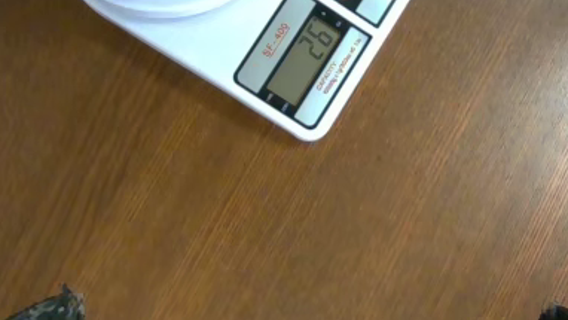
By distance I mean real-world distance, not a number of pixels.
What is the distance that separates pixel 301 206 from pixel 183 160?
0.249 feet

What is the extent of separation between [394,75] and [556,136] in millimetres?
107

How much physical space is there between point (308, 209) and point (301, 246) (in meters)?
0.022

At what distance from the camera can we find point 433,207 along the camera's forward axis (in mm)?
286

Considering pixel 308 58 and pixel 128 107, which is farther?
pixel 128 107

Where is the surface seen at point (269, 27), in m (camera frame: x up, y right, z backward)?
(0.076, -0.008, -0.280)

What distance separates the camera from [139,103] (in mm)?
301

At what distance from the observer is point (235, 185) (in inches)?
11.52

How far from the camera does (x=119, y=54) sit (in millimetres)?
305

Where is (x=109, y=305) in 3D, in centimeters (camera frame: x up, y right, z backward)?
(-8.5, -10.1, -28.8)

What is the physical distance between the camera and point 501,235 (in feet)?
0.927

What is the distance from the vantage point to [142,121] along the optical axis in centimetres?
29.9

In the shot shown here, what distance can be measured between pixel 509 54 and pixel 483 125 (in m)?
0.049

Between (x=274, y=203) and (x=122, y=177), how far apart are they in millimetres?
92

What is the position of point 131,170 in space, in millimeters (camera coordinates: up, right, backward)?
(-6, -91, -296)

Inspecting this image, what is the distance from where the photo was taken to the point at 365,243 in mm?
285

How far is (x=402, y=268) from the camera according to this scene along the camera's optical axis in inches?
11.14

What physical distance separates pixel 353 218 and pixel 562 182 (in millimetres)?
131

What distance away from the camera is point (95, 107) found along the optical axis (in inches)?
11.87
